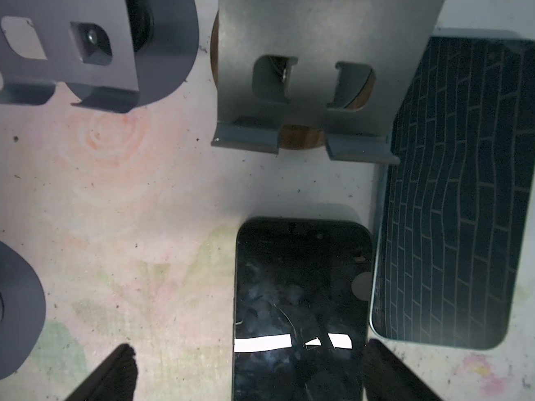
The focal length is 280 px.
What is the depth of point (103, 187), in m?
0.159
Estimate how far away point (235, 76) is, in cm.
9.9
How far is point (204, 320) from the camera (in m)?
0.161
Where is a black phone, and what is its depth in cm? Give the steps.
Location: (300, 324)
Edges: (233, 323), (366, 329)
Span in the image = √((366 − 233)² + (329 − 323)²) = 133 px
Physical span ≈ 7.2 cm
Distance from the camera = focal length × physical span / span in the image = 280 × 7.2 / 133 = 15.2 cm
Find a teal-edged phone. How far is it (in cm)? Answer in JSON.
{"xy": [457, 196], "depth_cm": 14.2}
